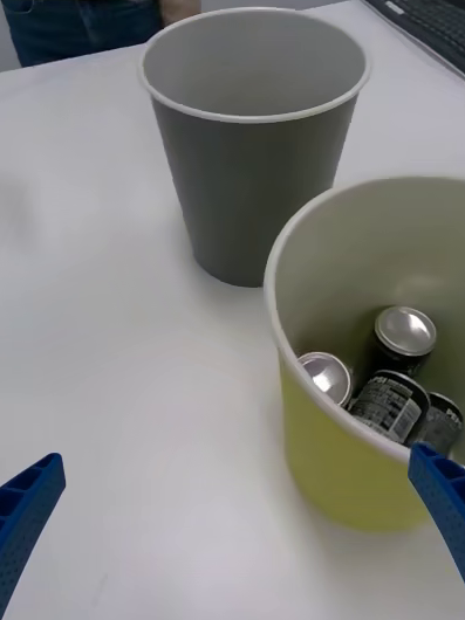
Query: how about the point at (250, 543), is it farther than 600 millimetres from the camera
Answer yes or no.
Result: no
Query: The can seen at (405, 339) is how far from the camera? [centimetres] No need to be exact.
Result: 37 centimetres
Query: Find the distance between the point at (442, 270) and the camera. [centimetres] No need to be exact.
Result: 36 centimetres
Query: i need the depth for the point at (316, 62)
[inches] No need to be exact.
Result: 19 inches
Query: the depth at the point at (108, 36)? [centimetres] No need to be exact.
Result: 93 centimetres
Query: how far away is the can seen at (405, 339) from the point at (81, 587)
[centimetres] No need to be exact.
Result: 33 centimetres
